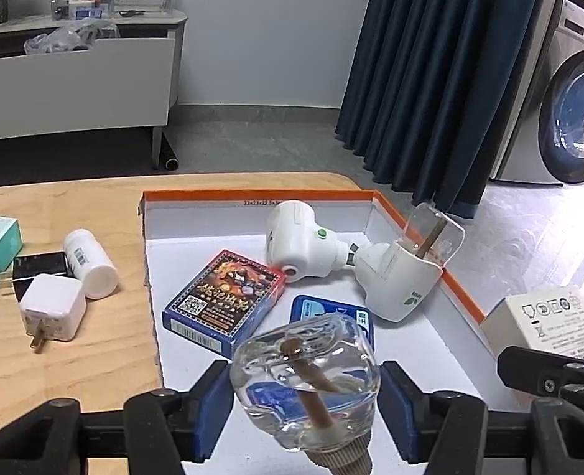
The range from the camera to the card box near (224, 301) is 33 centimeters.
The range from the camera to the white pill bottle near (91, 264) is 32 centimeters.
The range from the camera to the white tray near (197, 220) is 41 centimeters.
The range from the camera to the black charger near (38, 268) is 32 centimeters.
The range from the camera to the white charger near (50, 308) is 28 centimeters.
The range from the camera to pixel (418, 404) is 11 centimeters.
